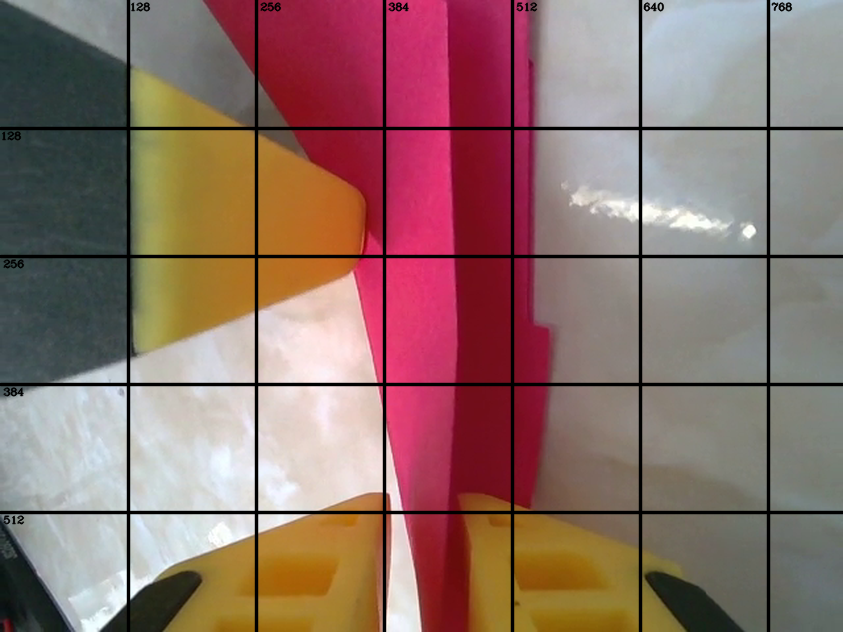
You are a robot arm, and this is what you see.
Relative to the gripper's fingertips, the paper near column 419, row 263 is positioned 0.1 centimetres left, 4.0 centimetres up and 2.4 centimetres forward.
